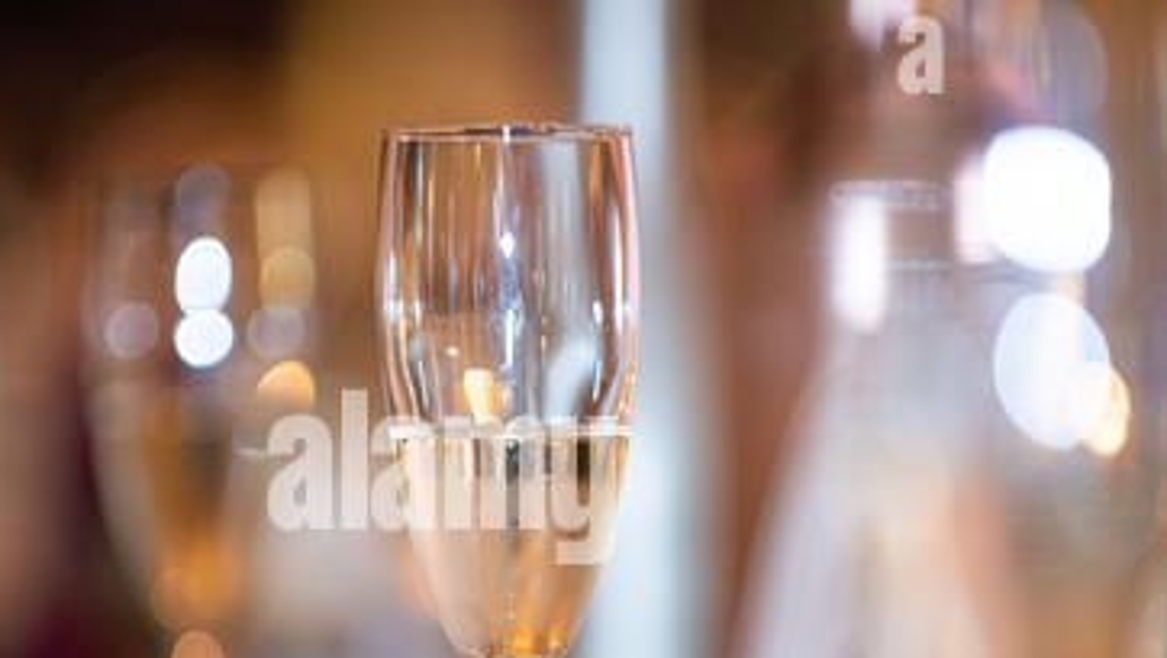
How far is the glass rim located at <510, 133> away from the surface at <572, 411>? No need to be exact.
2 in.
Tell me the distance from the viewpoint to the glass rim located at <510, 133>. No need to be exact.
32 in.
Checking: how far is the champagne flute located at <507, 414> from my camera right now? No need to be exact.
32 in.
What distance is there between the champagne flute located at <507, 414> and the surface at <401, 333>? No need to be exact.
1 in.
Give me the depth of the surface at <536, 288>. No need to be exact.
32 in.
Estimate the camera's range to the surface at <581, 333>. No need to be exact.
32 in.
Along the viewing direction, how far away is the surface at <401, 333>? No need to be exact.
33 in.
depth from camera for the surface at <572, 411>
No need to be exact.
32 in.
